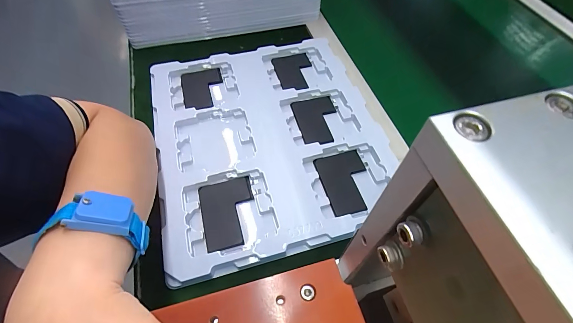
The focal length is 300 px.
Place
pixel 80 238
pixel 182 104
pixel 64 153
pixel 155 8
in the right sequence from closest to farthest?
pixel 80 238, pixel 64 153, pixel 182 104, pixel 155 8

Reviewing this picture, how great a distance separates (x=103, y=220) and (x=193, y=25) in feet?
1.31

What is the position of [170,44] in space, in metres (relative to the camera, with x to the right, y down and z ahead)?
(-0.199, -0.199, 0.508)

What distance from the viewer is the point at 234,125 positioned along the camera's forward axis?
1.285ft

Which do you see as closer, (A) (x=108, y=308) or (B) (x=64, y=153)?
(A) (x=108, y=308)

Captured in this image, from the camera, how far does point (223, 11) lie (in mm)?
469

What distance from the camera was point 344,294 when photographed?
0.587 ft

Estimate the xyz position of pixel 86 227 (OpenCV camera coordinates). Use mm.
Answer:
(-125, 42, 186)

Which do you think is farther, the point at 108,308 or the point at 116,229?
the point at 116,229

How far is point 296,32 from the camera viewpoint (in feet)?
1.80

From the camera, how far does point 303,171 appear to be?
345 mm

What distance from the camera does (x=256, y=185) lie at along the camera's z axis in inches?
13.59

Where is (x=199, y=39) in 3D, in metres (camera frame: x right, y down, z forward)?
(-0.148, -0.208, 0.507)

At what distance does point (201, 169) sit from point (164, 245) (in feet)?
0.30

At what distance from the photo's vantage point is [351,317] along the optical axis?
173mm

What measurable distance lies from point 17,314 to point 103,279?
0.04 meters

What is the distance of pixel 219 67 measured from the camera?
0.45 m

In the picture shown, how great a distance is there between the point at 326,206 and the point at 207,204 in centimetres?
13.4

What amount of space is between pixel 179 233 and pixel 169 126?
0.14 m

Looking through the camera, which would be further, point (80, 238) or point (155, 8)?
point (155, 8)

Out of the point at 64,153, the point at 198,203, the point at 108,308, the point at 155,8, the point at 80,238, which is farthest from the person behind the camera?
the point at 155,8

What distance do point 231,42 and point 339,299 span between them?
48.0 centimetres

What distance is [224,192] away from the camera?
341 mm
